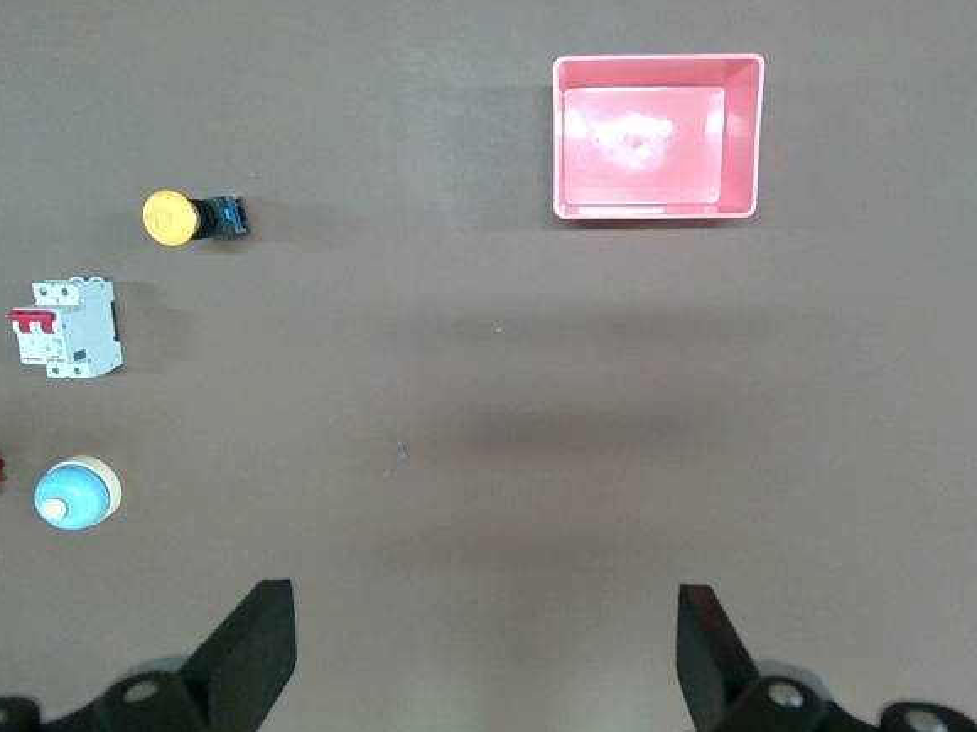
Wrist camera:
What distance lies between the yellow button and the tips of the gripper?
(1) 42.1 centimetres
(2) 62.8 centimetres

1

